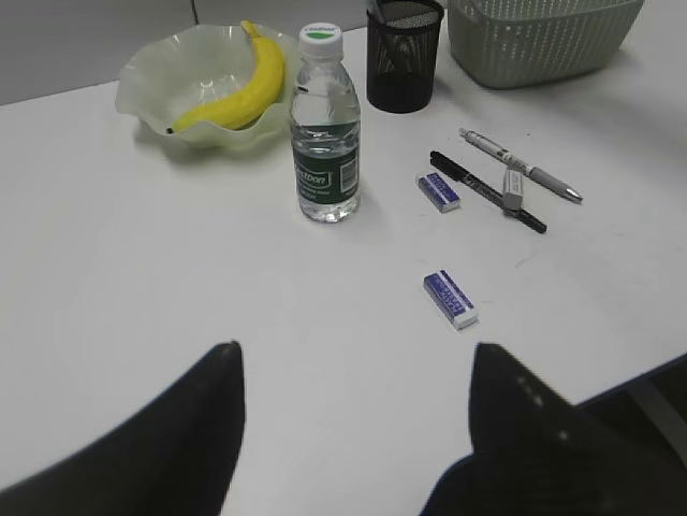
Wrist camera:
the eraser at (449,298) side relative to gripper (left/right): right
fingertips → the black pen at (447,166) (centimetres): 43.4
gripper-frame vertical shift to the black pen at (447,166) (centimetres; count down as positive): +4.9
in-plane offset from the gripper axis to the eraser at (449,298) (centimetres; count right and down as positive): +8.0, +12.1
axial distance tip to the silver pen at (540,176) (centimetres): 40.4
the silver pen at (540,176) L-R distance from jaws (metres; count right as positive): +0.187
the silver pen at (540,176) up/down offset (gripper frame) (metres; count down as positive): +0.056
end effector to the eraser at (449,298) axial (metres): 0.272
